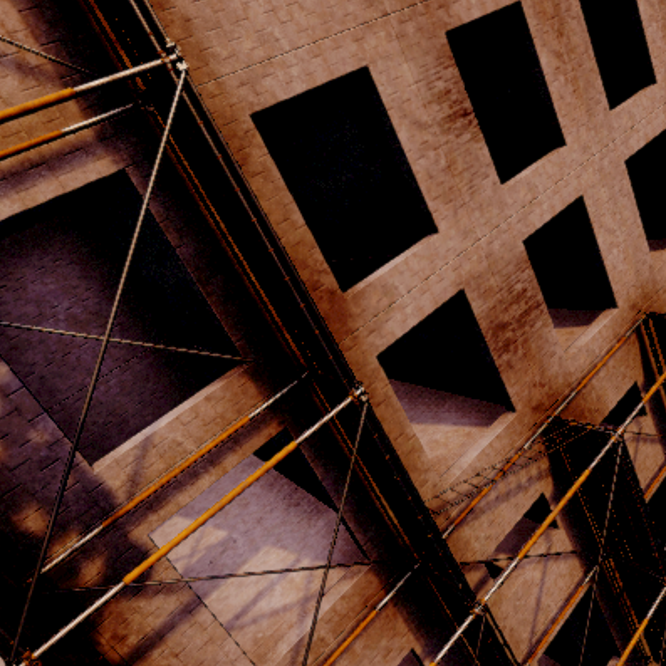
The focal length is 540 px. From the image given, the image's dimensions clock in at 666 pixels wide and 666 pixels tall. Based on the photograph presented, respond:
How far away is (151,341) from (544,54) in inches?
457

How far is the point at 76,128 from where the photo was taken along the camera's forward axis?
6319 millimetres

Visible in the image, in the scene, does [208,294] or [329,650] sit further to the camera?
[329,650]

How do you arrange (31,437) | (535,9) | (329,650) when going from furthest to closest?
(535,9) > (329,650) > (31,437)

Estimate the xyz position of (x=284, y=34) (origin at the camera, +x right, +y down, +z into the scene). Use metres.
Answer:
(-0.64, -4.20, 7.61)

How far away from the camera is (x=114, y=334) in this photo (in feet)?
47.5

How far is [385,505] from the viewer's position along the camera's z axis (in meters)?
8.69

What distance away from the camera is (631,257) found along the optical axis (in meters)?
12.0

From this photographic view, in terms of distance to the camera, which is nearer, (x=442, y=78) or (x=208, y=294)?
(x=208, y=294)

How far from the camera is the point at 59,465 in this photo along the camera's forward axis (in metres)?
6.73

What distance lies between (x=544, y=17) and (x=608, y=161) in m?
3.38

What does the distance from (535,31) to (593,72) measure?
1905mm

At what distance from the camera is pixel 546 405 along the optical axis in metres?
10.8

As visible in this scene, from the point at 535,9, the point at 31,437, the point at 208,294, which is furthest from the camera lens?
the point at 535,9

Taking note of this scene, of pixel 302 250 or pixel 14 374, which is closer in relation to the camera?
pixel 14 374

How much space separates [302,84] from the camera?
7791mm

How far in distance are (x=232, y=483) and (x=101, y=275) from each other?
6.22 meters

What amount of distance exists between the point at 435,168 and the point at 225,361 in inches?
219

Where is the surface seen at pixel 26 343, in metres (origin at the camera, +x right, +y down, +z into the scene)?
(-7.03, 0.21, 13.63)

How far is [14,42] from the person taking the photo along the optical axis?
19.9 feet

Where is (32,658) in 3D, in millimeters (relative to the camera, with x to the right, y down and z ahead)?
(-2553, 2816, 5119)

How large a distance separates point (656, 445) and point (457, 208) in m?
8.87

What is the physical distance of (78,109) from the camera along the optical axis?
6.55 metres
